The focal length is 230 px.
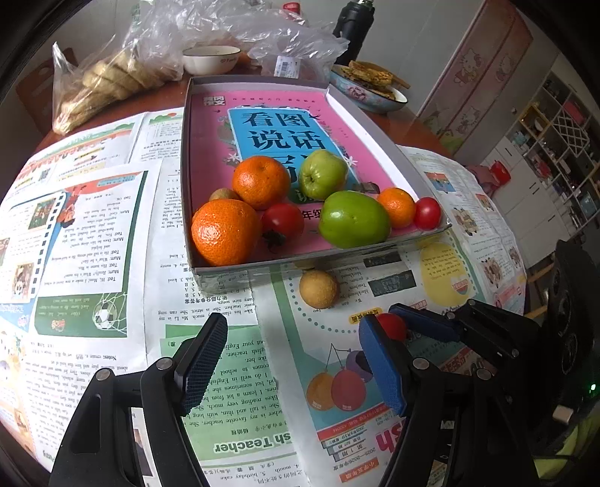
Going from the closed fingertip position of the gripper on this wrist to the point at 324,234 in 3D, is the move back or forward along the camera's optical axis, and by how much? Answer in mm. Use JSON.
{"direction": "forward", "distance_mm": 27}

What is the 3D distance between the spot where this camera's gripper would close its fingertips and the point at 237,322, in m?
0.040

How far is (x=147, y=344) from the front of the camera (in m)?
0.117

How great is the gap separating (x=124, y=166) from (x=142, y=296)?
0.150 meters

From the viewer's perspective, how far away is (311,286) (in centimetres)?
14.4

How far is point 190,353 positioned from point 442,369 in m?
0.195

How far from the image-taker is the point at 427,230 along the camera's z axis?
19.4 cm

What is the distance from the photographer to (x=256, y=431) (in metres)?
0.109

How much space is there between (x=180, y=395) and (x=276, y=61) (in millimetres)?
412

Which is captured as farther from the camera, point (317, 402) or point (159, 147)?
point (159, 147)

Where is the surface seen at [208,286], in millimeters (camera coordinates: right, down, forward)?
(-51, 17, 128)

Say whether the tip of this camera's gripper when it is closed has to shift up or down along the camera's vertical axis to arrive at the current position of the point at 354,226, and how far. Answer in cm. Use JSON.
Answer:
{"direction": "up", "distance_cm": 5.4}

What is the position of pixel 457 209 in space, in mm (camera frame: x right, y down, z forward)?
(249, -72, 286)

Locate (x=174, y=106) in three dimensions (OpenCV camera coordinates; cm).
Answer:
(-17.4, -21.5, 24.8)

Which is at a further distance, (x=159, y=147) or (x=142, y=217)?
(x=159, y=147)

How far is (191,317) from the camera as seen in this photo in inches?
5.31

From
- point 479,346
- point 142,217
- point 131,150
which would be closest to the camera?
point 479,346

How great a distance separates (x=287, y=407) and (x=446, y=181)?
392 millimetres

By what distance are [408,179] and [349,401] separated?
226 millimetres

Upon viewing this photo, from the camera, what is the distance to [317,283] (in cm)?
14.3

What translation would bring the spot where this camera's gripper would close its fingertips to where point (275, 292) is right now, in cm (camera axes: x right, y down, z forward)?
(-1.3, -1.0, 2.6)

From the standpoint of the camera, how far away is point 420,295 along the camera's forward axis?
0.611 ft

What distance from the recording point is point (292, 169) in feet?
0.689

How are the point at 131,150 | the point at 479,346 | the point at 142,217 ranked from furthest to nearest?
the point at 131,150 → the point at 142,217 → the point at 479,346

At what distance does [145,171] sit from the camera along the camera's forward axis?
7.12 inches

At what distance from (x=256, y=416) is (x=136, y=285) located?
117mm

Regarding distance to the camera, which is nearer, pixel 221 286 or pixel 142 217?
pixel 221 286
